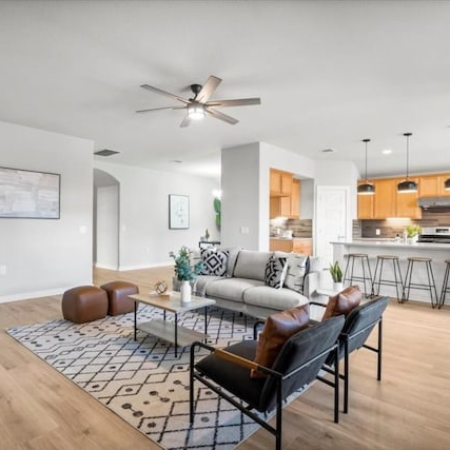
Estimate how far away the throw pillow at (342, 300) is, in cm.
228.5
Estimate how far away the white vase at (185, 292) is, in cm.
330.9
